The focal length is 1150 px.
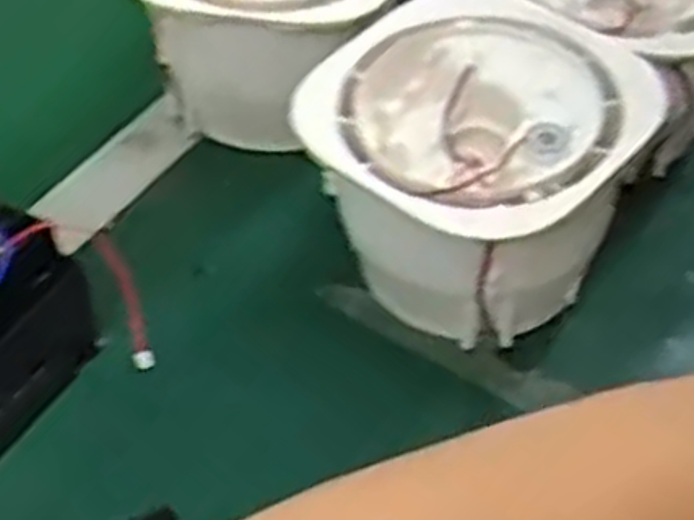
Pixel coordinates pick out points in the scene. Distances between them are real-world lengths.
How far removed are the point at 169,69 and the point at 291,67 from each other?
0.088 m

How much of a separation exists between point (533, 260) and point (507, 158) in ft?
0.147

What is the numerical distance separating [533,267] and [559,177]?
0.044m

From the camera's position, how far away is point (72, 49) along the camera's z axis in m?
1.806

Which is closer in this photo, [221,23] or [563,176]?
[563,176]

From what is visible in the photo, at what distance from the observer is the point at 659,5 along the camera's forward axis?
0.567 m

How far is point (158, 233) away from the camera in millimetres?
597

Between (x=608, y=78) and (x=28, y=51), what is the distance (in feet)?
4.799

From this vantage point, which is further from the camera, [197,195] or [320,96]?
[197,195]

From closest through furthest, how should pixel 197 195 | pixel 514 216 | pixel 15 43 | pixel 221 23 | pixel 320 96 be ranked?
1. pixel 514 216
2. pixel 320 96
3. pixel 221 23
4. pixel 197 195
5. pixel 15 43

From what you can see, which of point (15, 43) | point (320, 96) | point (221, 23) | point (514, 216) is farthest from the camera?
point (15, 43)

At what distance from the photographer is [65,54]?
181.2 cm

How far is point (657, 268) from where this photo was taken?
23.53 inches

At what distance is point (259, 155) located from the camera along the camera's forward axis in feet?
2.032

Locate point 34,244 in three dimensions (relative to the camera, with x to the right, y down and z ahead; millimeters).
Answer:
(-133, -7, 494)

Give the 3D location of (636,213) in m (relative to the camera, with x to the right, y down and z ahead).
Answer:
(0.150, -0.024, 0.595)

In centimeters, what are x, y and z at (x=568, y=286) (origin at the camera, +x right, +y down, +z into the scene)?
(10.2, 1.2, 53.2)

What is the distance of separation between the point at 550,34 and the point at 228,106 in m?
0.173

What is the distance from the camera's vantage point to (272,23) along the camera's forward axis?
1.770 feet

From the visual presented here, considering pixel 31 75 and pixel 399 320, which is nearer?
pixel 399 320

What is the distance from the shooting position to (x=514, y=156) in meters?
0.483

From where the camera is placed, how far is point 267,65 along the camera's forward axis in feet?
1.838

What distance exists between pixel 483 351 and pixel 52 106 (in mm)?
1495
